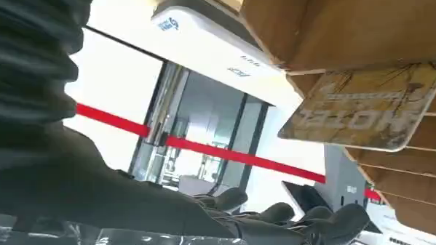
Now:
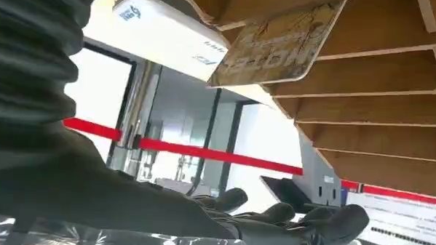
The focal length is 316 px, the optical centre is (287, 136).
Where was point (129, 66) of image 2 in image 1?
[160, 63]
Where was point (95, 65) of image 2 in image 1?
[129, 60]
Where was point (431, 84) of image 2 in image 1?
out of view
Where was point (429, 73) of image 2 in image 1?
out of view
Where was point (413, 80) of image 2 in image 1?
out of view
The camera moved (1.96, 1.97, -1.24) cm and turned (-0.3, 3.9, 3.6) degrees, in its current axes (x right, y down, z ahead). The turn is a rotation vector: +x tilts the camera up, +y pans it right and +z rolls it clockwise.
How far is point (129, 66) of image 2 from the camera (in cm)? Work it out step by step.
Match in image 1: (160, 63)
Lens distortion: small
Without the rotation = (160, 63) rotated by (0.3, -3.9, -3.6) degrees = (130, 68)
Parallax in y = 68 - 66 = 2 px, too small to triangulate
Depth by eye ≈ 329.2 cm
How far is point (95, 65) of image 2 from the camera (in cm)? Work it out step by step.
Match in image 1: (129, 60)
Lens distortion: small
Without the rotation = (129, 60) rotated by (0.3, -3.9, -3.6) degrees = (96, 66)
Parallax in x = 96 - 95 = 1 px, too small to triangulate
Depth by eye ≈ 311.2 cm
